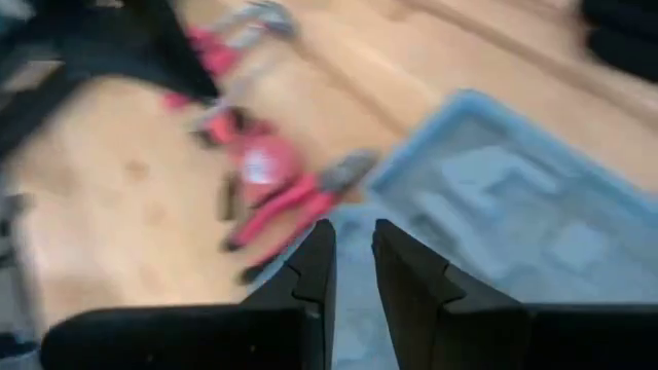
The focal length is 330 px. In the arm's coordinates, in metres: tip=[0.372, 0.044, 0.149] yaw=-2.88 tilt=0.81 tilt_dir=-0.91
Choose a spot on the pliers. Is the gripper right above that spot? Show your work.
Pliers: at (316, 190)
Spot straight below the gripper: (421, 282)
Gap right in the picture ≈ -0.080 m
Gap up in the picture ≈ 0.077 m
Picture right, in the arm's axes = (cos(yaw), sin(yaw)) = (cos(-2.88), sin(-2.88)) = (-0.966, -0.259)
Picture up, in the arm's axes = (-sin(yaw), cos(yaw)) = (0.259, -0.966)
Move = gap right × picture right + gap up × picture up = -0.080 × (-0.966, -0.259) + 0.077 × (0.259, -0.966) = (0.097, -0.054) m
Target = tip + move = (0.372, 0.044) + (0.097, -0.054) = (0.469, -0.010) m
Distance to move = √(0.097² + (-0.054)²) = 0.111 m
Lined up (within 0.02 m)? 0.111 ≥ 0.02, so no
